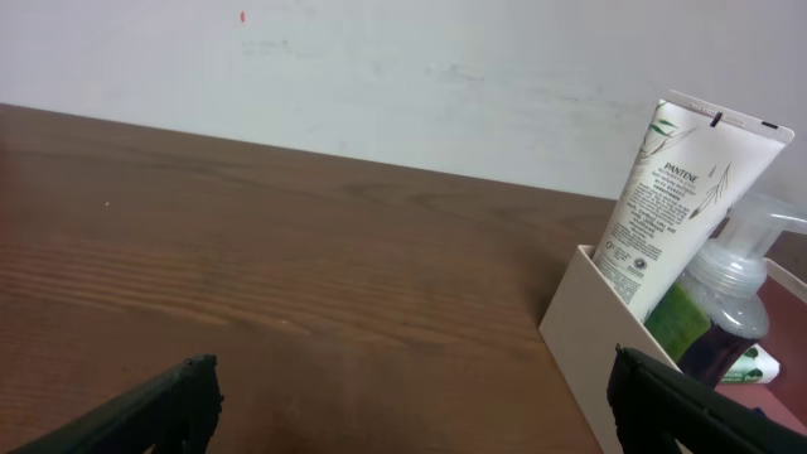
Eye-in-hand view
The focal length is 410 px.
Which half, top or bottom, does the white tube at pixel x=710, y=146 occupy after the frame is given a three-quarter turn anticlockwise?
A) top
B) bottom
B)
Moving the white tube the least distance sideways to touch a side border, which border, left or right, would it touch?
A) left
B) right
B)
